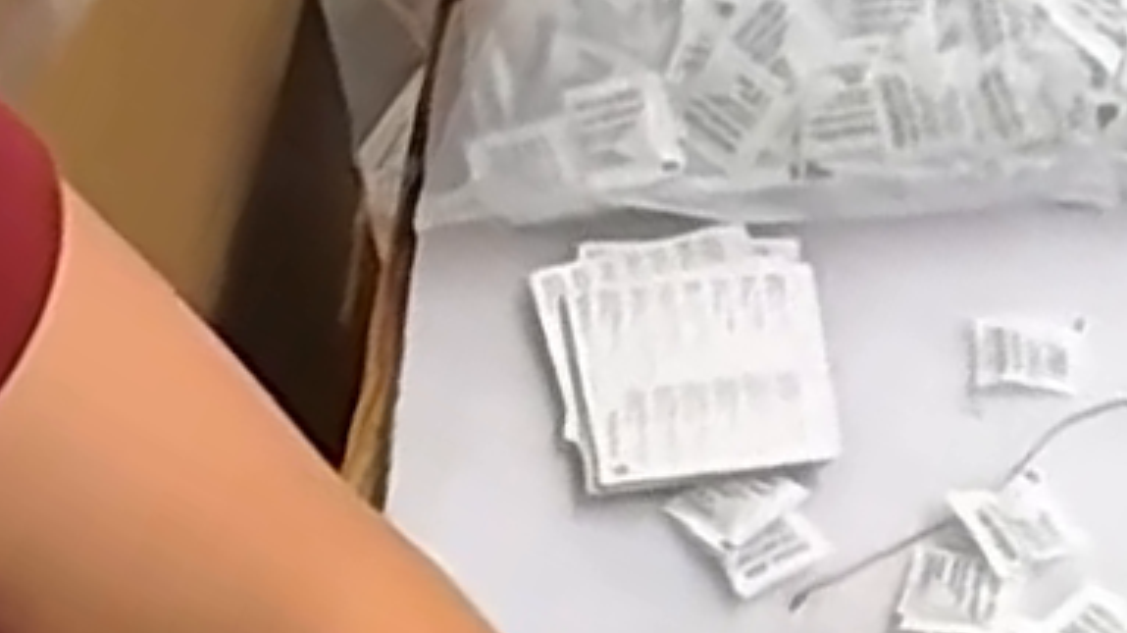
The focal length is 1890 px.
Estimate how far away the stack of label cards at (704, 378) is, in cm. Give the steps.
Edges: (552, 380), (826, 340)
Real size ~ 10.6 cm
Size in the image = sqrt((826 - 552)**2 + (380 - 340)**2) = 277 px
Distance from the camera = focal length * real size / size in the image = 1890 * 10.6 / 277 = 72.3 cm
